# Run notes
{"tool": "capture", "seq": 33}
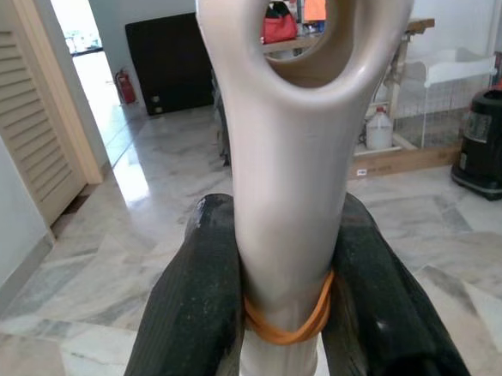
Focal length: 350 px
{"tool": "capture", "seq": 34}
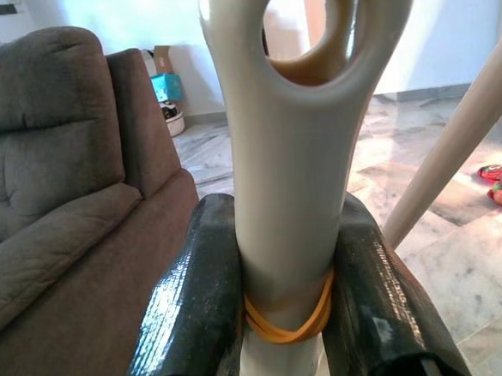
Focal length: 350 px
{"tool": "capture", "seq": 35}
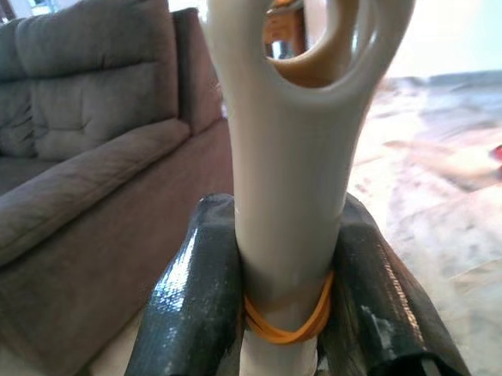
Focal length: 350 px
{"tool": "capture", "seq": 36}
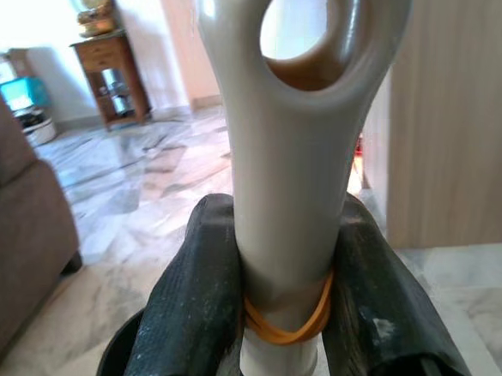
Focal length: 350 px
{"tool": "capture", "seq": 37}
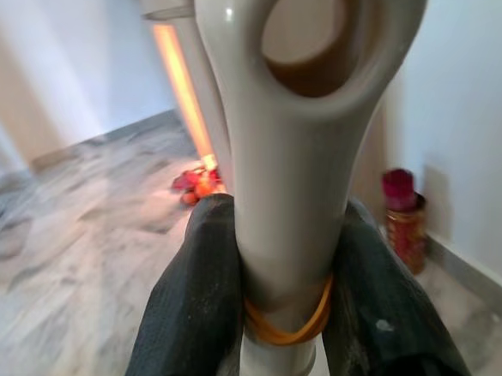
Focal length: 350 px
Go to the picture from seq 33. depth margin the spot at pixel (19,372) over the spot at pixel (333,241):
0.97 metres
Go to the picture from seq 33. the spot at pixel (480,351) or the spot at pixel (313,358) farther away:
the spot at pixel (480,351)
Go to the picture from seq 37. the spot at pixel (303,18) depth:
0.08 metres
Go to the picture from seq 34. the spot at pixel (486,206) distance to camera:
1.30 metres
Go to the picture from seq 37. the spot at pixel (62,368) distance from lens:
1.01 metres
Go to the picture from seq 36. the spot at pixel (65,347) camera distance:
1.05 metres
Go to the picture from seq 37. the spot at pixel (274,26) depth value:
0.08 metres
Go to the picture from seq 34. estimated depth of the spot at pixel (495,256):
1.09 metres
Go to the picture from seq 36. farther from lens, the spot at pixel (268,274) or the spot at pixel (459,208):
the spot at pixel (459,208)
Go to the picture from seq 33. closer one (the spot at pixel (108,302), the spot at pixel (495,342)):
the spot at pixel (495,342)
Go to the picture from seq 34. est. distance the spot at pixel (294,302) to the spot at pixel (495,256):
1.28 metres
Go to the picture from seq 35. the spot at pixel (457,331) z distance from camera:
0.89 metres
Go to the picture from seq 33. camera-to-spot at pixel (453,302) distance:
1.03 metres
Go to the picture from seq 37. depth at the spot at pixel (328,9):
0.08 metres
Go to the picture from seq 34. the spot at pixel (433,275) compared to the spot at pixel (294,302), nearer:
the spot at pixel (294,302)
